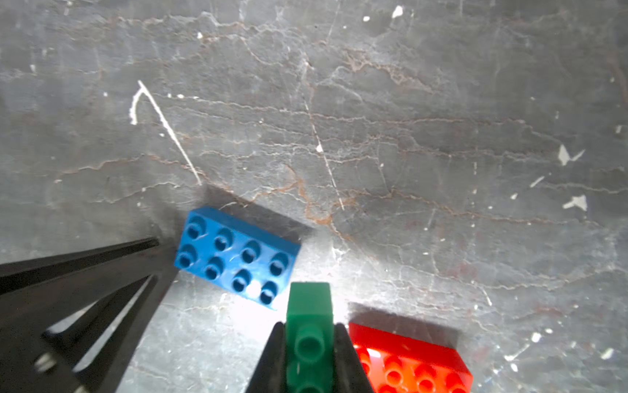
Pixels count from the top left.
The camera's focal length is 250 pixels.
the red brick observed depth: 13.0cm.
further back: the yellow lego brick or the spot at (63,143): Can't see any yellow lego brick.
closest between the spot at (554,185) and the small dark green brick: The small dark green brick.
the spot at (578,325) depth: 13.1cm.
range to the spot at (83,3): 14.3cm.
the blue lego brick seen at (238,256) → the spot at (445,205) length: 11.4cm.
